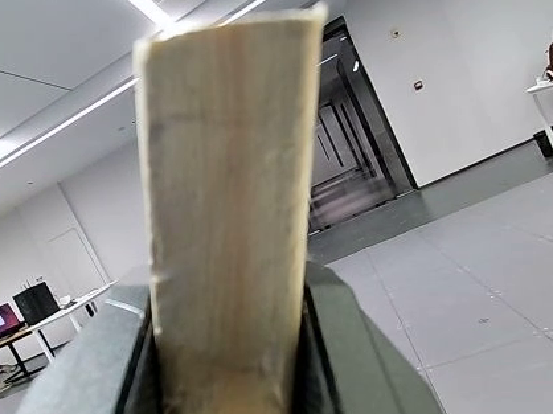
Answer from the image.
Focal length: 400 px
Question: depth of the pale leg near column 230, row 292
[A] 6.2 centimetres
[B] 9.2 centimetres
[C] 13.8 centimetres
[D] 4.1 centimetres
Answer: [A]

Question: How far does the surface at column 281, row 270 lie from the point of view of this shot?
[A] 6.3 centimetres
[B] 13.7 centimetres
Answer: [A]

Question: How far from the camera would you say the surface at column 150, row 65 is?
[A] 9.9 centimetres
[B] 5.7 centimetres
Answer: [B]

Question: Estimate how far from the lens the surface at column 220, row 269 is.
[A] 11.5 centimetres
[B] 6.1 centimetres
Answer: [B]

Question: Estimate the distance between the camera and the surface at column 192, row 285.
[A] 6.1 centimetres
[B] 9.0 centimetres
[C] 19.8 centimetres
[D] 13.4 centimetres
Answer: [A]

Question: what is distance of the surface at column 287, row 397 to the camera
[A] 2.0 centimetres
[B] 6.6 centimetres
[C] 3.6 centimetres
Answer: [B]

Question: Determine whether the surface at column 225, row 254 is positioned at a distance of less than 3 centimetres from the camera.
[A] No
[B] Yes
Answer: [A]

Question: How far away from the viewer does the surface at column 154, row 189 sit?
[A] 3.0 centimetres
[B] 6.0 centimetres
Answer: [B]

